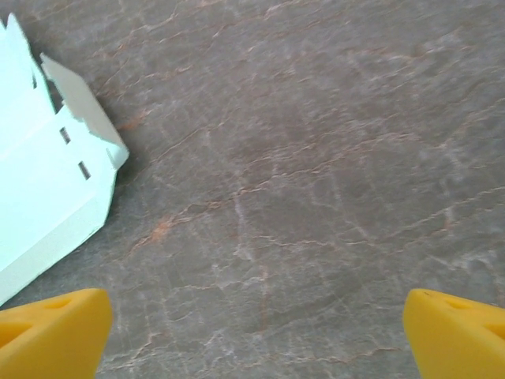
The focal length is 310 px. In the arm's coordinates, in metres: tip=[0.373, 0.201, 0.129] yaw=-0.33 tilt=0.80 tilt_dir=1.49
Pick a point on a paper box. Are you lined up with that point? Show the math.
Paper box: at (39, 197)
Spot straight below the gripper: (299, 295)
Gap right in the picture ≈ -0.220 m
Gap up in the picture ≈ 0.077 m
Picture right, in the arm's axes = (cos(yaw), sin(yaw)) = (cos(-0.33), sin(-0.33)) = (0.946, -0.324)
Picture up, in the arm's axes = (-sin(yaw), cos(yaw)) = (0.324, 0.946)
Move = gap right × picture right + gap up × picture up = -0.220 × (0.946, -0.324) + 0.077 × (0.324, 0.946) = (-0.183, 0.144) m
New position = tip + move = (0.373, 0.201) + (-0.183, 0.144) = (0.190, 0.345) m
Length of the move = √((-0.183)² + 0.144²) = 0.233 m
Lined up (within 0.02 m)? 0.233 ≥ 0.02, so no
